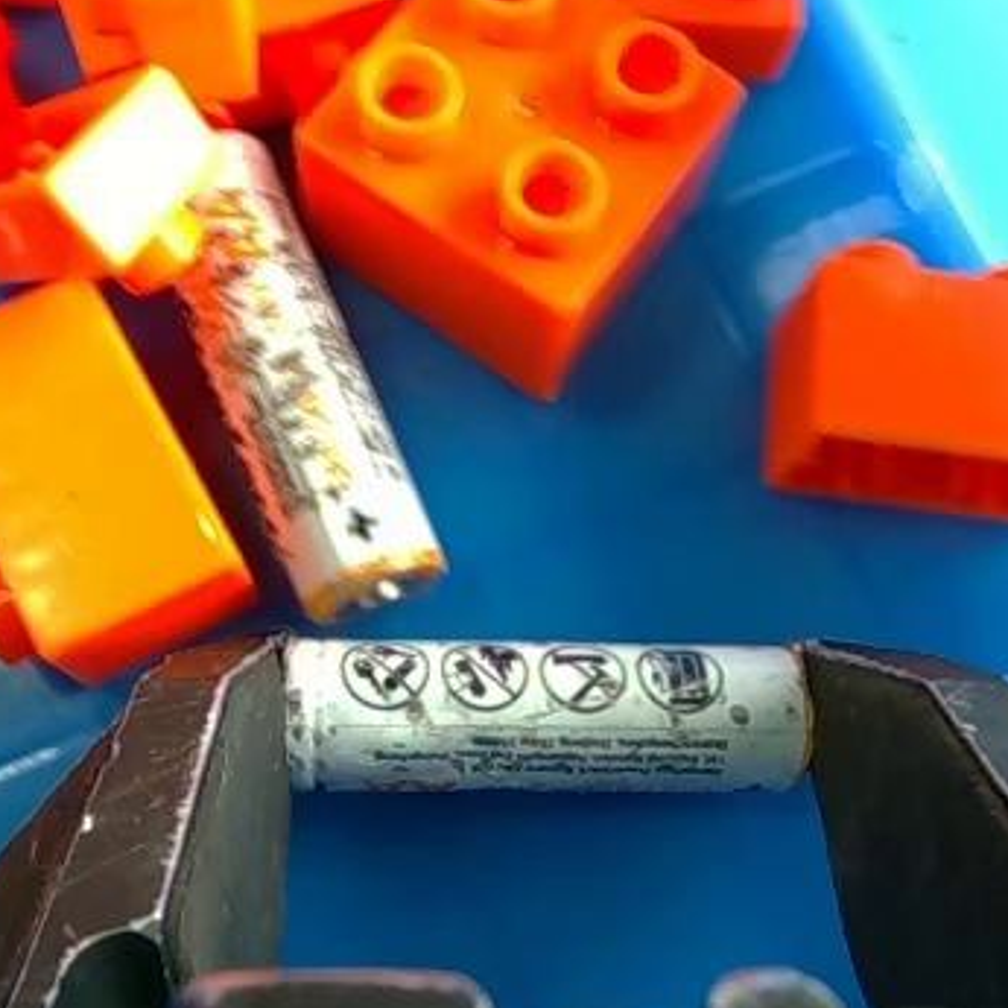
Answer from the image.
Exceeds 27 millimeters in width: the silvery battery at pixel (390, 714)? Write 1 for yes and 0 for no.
0
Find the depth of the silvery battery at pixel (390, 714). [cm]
10.4 centimeters from the camera.
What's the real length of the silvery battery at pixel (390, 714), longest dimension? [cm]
I make the silvery battery at pixel (390, 714) about 4.7 centimeters.
